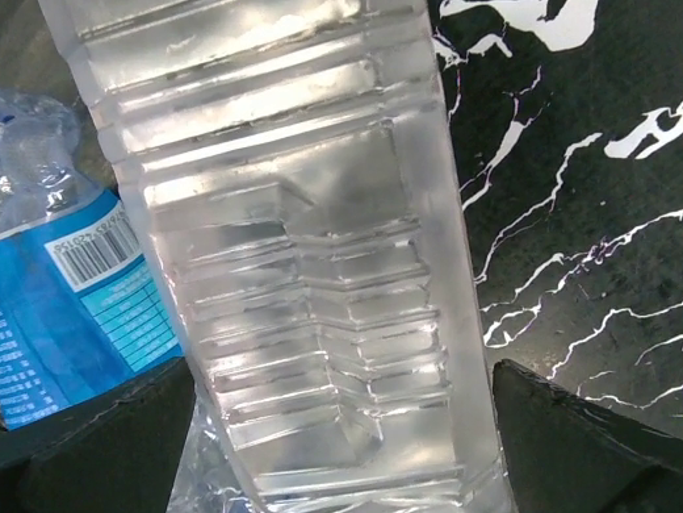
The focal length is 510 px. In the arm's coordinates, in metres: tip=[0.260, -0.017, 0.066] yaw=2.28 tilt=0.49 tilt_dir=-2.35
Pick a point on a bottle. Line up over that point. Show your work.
Bottle: pixel (271, 119)
Spot straight below the gripper: (340, 371)
Gap right in the picture ≈ -0.014 m
Gap up in the picture ≈ 0.070 m
Picture right, in the arm's axes = (cos(yaw), sin(yaw)) = (cos(2.28), sin(2.28)) = (-0.651, 0.759)
Picture up, in the arm's axes = (-sin(yaw), cos(yaw)) = (-0.759, -0.651)
Move = gap right × picture right + gap up × picture up = -0.014 × (-0.651, 0.759) + 0.070 × (-0.759, -0.651) = (-0.044, -0.056) m
Target = tip + move = (0.260, -0.017) + (-0.044, -0.056) = (0.216, -0.073) m
Distance to move = √((-0.044)² + (-0.056)²) = 0.071 m
Lined up already (within 0.02 m)? 0.071 ≥ 0.02, so no
